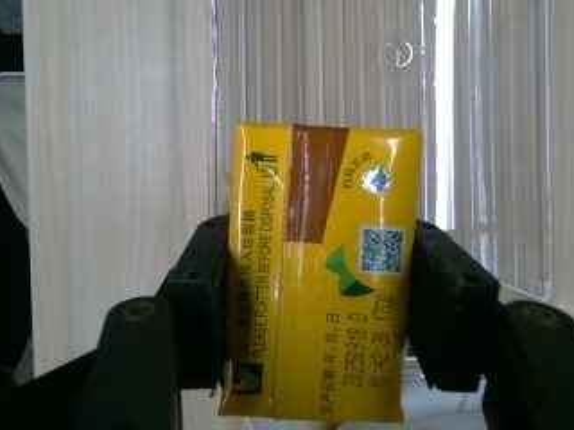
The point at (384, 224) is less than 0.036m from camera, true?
No

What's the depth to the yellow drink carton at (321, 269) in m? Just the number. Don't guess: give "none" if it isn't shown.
0.070

